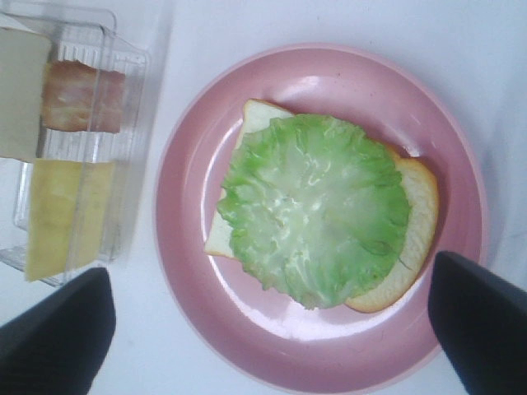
Query: What do the fingertips have to move, sideways, up/down and forward/back, to reach the plate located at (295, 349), in m? Tell me briefly.
Result: 0.023m right, 0.128m down and 0.115m forward from the fingertips.
Query: Quick one: is the lettuce leftward of the tool tip? Return a boolean.
Result: False
Query: Give the horizontal offset in the image from the fingertips to the bread slice located at (420, 184). In m, please. Tell me briefly.
Result: Maybe 0.086m right.
Query: Give the along-axis distance from the fingertip plane to the lettuce. In m, please. Tell me briefly.
Result: About 0.116m along the axis.
Query: Teleop check — nudging the hand 0.05m forward, would it still be short of the bread slice located at (420, 184)? Return a boolean.
Result: True
